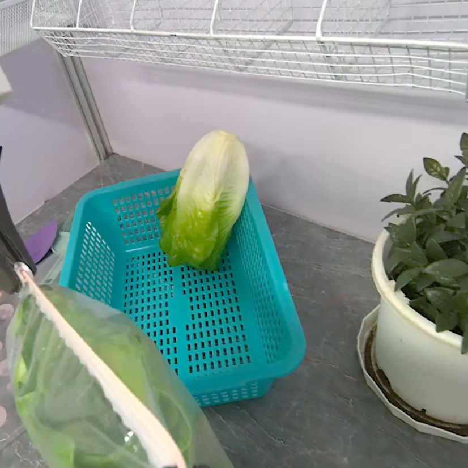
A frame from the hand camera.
**Question:** Does a 6 centimeters opening suffice to grasp the cabbage at (201,210) across its width? True or false?
**Answer:** false

**Question:** closest to cam between the cabbage at (201,210) and the round white plastic pot at (466,387)?
**Answer:** Looks like the round white plastic pot.

**Question:** Between the cabbage at (201,210) and the teal basket at (220,321), how far is it?
**Answer:** Around 14.1 centimeters, point to point.

